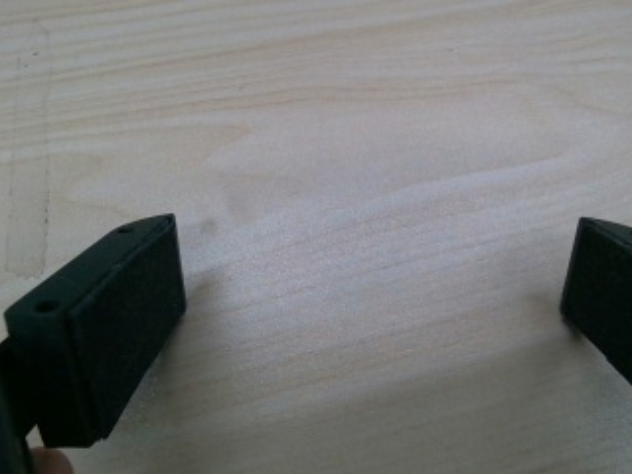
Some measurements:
The surface at (x=6, y=129) farther than the surface at (x=631, y=328) by, in m? A rough figure will do. Answer in JSON.
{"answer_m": 0.06}
How far from the surface at (x=285, y=87) is the surface at (x=609, y=184), in m? A rough figure will do. Answer in JSON.
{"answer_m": 0.09}
What's the distance to the surface at (x=368, y=315) from the camera position, in m? A rough figure will do. Answer in JSON.
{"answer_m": 0.10}
